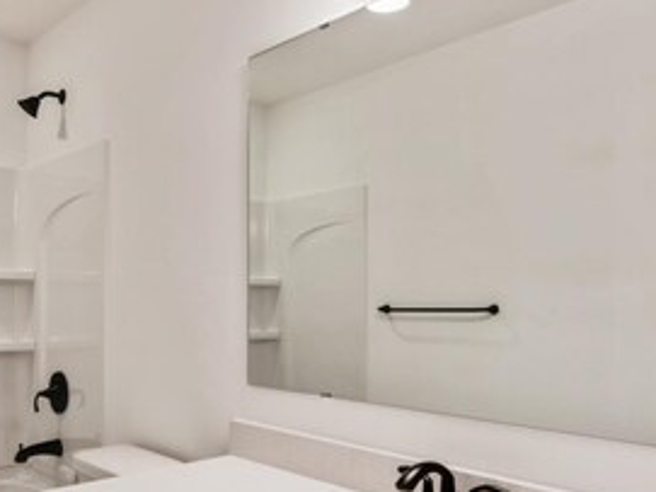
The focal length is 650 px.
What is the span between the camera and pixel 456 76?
4.85ft

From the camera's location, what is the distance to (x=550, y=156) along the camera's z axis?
4.31 feet

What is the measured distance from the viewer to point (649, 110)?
1.19m

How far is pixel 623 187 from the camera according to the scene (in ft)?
3.96

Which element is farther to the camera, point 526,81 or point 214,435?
point 214,435

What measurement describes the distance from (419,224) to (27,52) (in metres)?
2.63

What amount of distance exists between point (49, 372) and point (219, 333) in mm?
1340

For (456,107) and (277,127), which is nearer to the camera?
(456,107)

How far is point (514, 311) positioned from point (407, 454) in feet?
1.36

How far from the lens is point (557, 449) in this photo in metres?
1.25

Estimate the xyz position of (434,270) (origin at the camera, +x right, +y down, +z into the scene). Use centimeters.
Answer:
(23, 6, 148)

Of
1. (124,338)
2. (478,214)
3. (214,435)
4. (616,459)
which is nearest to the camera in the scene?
(616,459)

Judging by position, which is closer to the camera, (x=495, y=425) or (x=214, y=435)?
(x=495, y=425)

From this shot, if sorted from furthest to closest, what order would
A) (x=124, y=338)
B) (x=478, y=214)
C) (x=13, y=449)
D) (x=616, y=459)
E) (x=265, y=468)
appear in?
(x=13, y=449)
(x=124, y=338)
(x=265, y=468)
(x=478, y=214)
(x=616, y=459)

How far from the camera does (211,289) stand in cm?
205

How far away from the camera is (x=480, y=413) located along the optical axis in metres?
1.36

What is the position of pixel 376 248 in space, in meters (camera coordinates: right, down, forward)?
(0.11, 0.01, 1.60)

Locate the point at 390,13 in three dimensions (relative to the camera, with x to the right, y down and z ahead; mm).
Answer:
(140, -540, 1606)

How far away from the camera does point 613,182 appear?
122 cm

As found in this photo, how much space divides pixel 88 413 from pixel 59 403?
25 cm

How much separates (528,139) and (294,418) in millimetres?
927

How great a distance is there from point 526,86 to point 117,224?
170 centimetres

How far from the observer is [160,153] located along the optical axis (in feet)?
7.58
